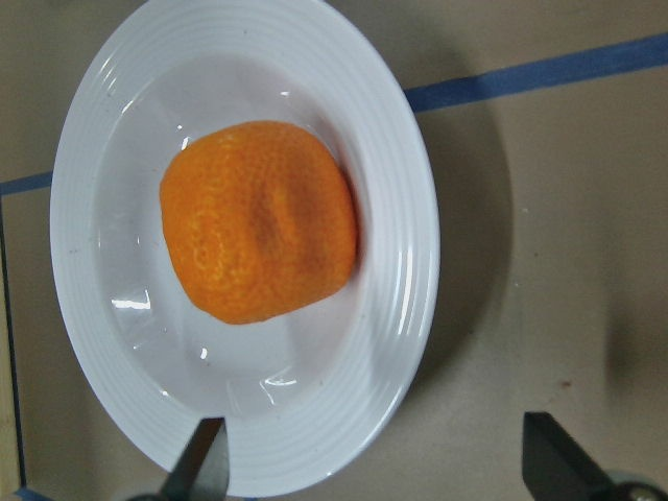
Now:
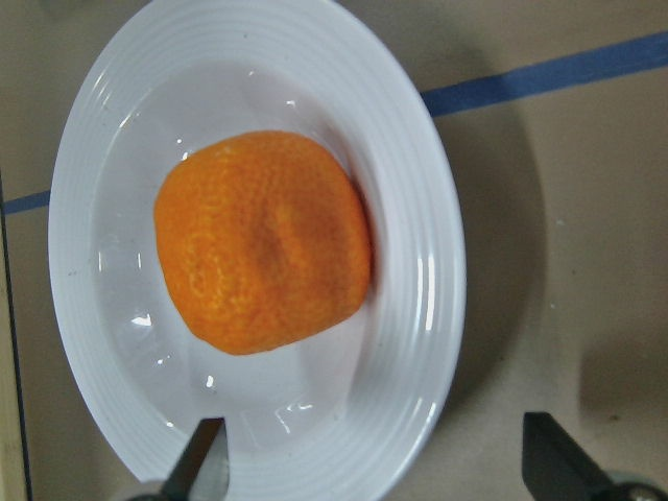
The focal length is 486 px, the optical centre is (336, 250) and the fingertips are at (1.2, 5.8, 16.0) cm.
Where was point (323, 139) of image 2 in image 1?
[315, 129]
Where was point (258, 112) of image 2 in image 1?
[256, 102]
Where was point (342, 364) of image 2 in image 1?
[328, 336]
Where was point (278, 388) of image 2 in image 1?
[269, 358]
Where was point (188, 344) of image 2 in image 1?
[183, 319]
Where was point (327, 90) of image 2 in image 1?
[319, 85]
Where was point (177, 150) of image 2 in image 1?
[178, 136]
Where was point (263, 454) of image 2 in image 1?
[254, 418]
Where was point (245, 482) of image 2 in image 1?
[238, 444]
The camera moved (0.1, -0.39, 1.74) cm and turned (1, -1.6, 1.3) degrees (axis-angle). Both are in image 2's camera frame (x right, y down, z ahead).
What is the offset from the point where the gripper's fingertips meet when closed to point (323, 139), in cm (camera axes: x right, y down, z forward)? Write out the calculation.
Same point in image 1: (315, 129)
Lens distortion: small
Without the rotation = (315, 129) rotated by (-1, 1.6, -1.3) degrees = (326, 138)
Parallax in x = 326 - 323 = 3 px, too small to triangulate
Depth by eye ~ 17.9 cm
Right of the camera = (x - centre x) * depth / focal length = (323 - 336) * 17.9 / 486 = -0.5 cm
Down from the camera = (y - centre y) * depth / focal length = (139 - 250) * 17.9 / 486 = -4.1 cm
From the fingertips = (right, down, depth) - fingertips = (-0.5, -4.1, 17.9) - (1.2, 5.8, 16.0) = (-1.7, -9.9, 1.9) cm
Would closing now pinch that exact spot? no
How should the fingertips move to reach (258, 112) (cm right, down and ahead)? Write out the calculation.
Same point in image 1: (256, 102)
Lens distortion: small
Without the rotation = (256, 102) rotated by (-1, 1.6, -1.3) degrees = (267, 114)
Parallax in x = 267 - 258 = 9 px, too small to triangulate
Depth by eye ~ 19.7 cm
Right of the camera = (x - centre x) * depth / focal length = (258 - 336) * 19.7 / 486 = -3.2 cm
Down from the camera = (y - centre y) * depth / focal length = (112 - 250) * 19.7 / 486 = -5.6 cm
From the fingertips = (right, down, depth) - fingertips = (-3.2, -5.6, 19.7) - (1.2, 5.8, 16.0) = (-4.4, -11.4, 3.7) cm
Would closing now pinch that exact spot? no
